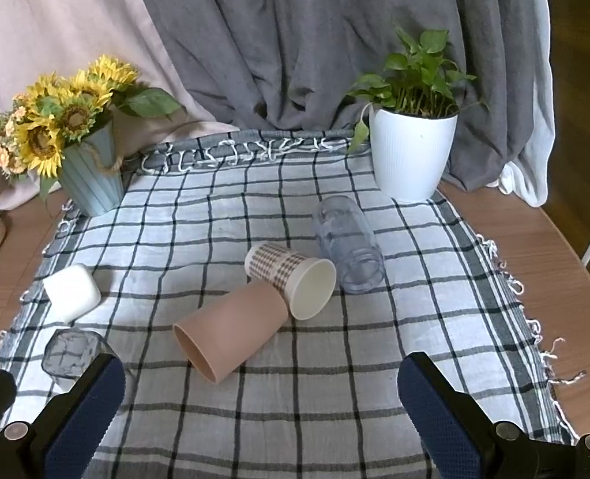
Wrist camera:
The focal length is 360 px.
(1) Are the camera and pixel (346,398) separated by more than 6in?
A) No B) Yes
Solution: B) Yes
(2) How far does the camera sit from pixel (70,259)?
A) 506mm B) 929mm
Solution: A) 506mm
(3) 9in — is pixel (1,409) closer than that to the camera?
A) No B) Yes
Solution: B) Yes
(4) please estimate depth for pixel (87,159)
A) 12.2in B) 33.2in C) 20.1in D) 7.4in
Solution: C) 20.1in
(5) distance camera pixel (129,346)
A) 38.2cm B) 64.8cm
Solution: A) 38.2cm
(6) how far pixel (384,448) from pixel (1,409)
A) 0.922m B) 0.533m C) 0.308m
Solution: C) 0.308m
